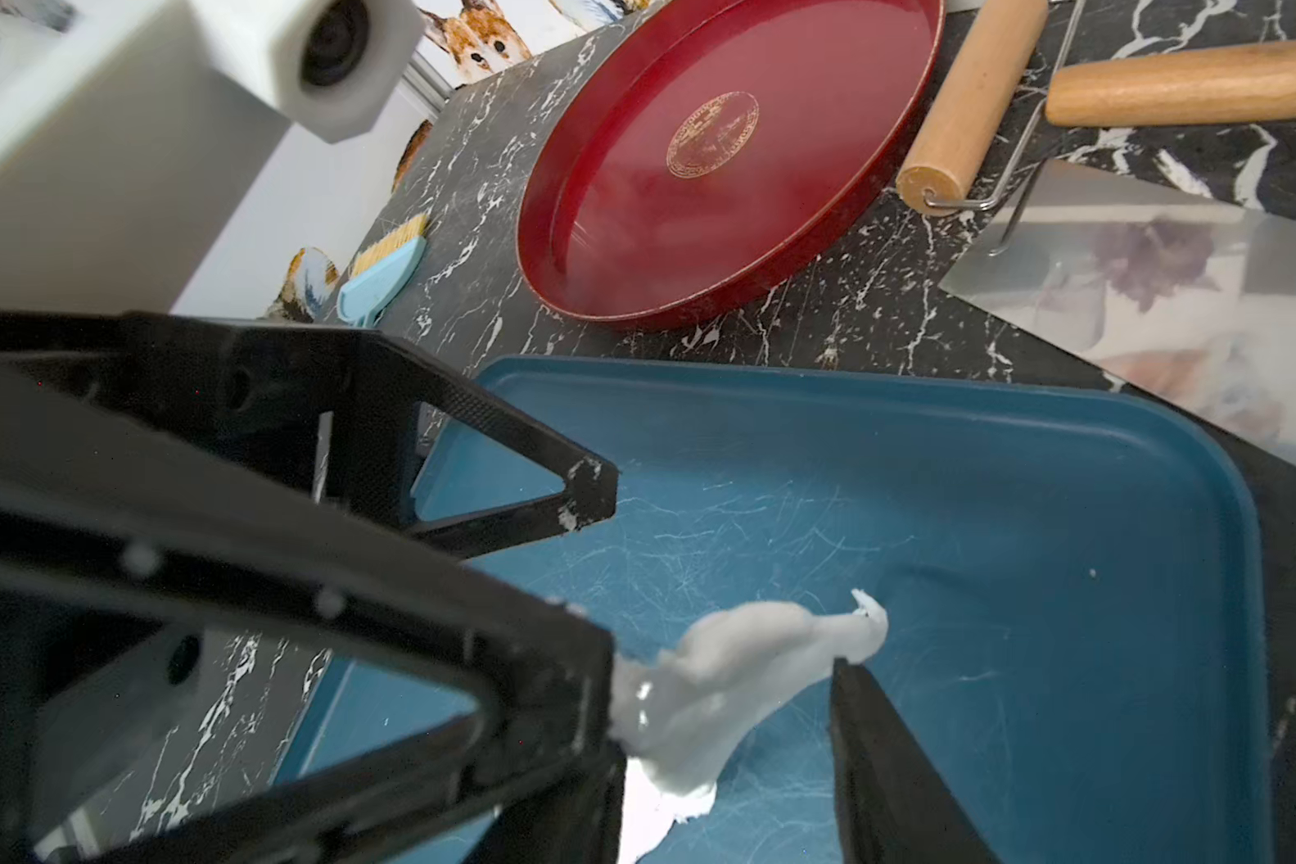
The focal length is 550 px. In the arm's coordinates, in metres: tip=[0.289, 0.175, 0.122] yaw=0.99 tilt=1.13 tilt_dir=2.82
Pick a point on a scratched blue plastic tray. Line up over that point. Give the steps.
Scratched blue plastic tray: at (1040, 521)
Going straight down, the gripper lands at: (890, 731)
Gap right in the picture ≈ 0.057 m
Gap up in the picture ≈ 0.052 m
Picture right, in the arm's axes = (cos(yaw), sin(yaw)) = (cos(0.99), sin(0.99)) = (0.549, 0.836)
Picture up, in the arm's axes = (-sin(yaw), cos(yaw)) = (-0.836, 0.549)
Move = gap right * picture right + gap up * picture up = 0.057 * (0.549, 0.836) + 0.052 * (-0.836, 0.549) = (-0.012, 0.076) m
New position = tip + move = (0.289, 0.175) + (-0.012, 0.076) = (0.277, 0.251) m
Length of the move = sqrt((-0.012)^2 + 0.076^2) = 0.077 m
Lined up already (within 0.02 m)? 0.077 >= 0.02, so no
